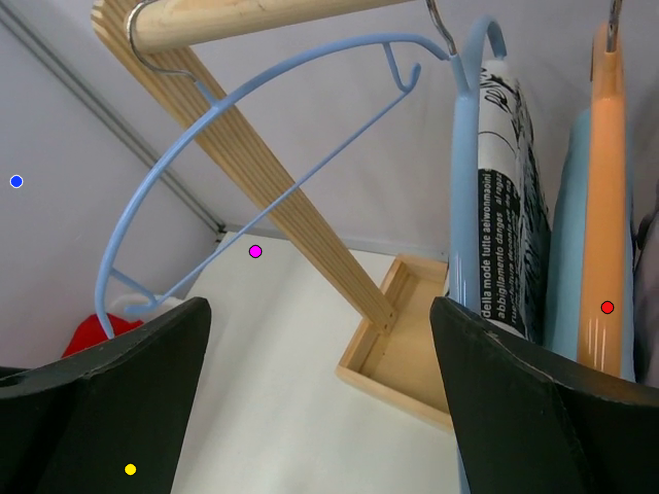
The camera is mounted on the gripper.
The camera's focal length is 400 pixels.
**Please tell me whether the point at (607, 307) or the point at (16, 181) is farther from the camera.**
The point at (16, 181)

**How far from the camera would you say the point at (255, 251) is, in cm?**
95.4 cm

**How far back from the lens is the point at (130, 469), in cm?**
8.9 cm

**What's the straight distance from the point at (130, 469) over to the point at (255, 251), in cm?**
87.6 cm

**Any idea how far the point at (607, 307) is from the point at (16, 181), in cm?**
90.2 cm

